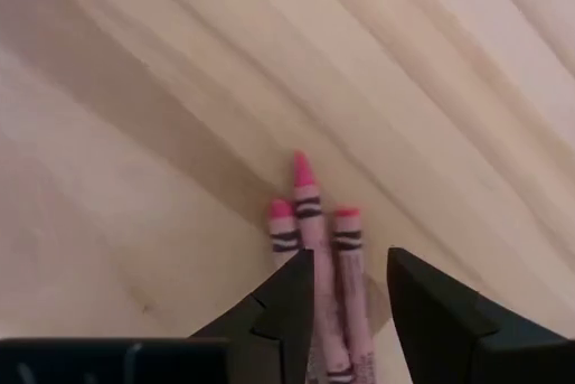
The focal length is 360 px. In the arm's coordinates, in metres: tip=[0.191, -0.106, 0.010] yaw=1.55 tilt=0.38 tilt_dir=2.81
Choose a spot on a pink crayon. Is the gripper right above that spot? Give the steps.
Pink crayon: pixel (286, 245)
Where the gripper would land: (346, 253)
Gap right in the picture ~ -0.020 m
Gap up in the picture ~ 0.003 m
Picture right, in the arm's axes = (cos(yaw), sin(yaw)) = (cos(1.55), sin(1.55)) = (0.021, 1.000)
Picture up, in the arm's axes = (-sin(yaw), cos(yaw)) = (-1.000, 0.021)
Move = gap right * picture right + gap up * picture up = -0.020 * (0.021, 1.000) + 0.003 * (-1.000, 0.021) = (-0.003, -0.020) m
Target = tip + move = (0.191, -0.106) + (-0.003, -0.020) = (0.188, -0.126) m
Distance to move = sqrt((-0.003)**2 + (-0.020)**2) = 0.02022 m
Lined up (within 0.02 m)? 0.02022 >= 0.02, so no
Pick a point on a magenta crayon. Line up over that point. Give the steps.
Magenta crayon: pixel (309, 214)
Where the gripper would land: (346, 253)
Gap right in the picture ~ -0.013 m
Gap up in the picture ~ 0.014 m
Picture right, in the arm's axes = (cos(yaw), sin(yaw)) = (cos(1.55), sin(1.55)) = (0.021, 1.000)
Picture up, in the arm's axes = (-sin(yaw), cos(yaw)) = (-1.000, 0.021)
Move = gap right * picture right + gap up * picture up = -0.013 * (0.021, 1.000) + 0.014 * (-1.000, 0.021) = (-0.014, -0.013) m
Target = tip + move = (0.191, -0.106) + (-0.014, -0.013) = (0.177, -0.119) m
Distance to move = sqrt((-0.014)**2 + (-0.013)**2) = 0.019 m
Already lined up (within 0.02 m)? 0.019 < 0.02, so yes
